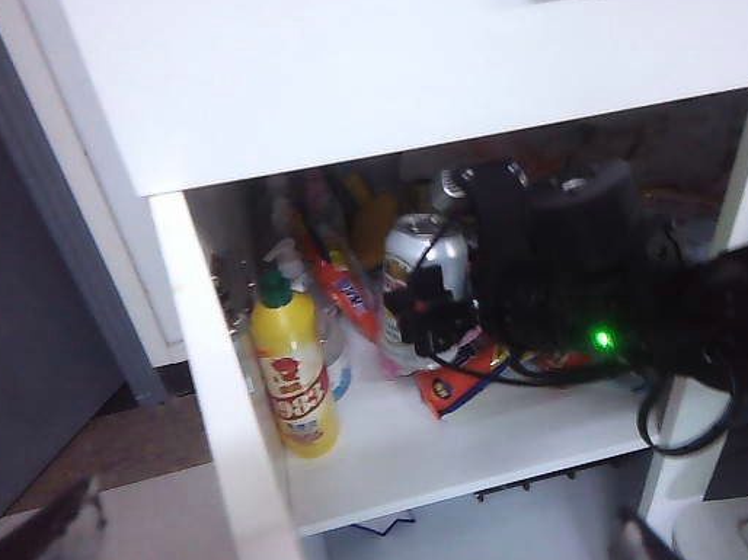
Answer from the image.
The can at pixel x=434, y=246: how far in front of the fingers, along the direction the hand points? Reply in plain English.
Depth-wise, along the approach, the can at pixel x=434, y=246 lies in front of the fingers by 334 mm.

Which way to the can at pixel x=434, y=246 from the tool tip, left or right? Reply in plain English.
With the gripper as reference, the can at pixel x=434, y=246 sits to the right.

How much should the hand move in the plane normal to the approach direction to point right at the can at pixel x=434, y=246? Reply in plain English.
The sideways and vertical offset from the gripper's axis to the can at pixel x=434, y=246 is 23 mm right and 138 mm down.

